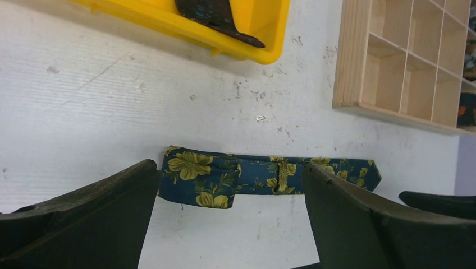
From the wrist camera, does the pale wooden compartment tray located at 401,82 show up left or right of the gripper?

right

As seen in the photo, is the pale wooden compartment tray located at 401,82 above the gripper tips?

yes

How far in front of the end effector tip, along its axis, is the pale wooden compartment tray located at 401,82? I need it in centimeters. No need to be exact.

roughly 26 cm

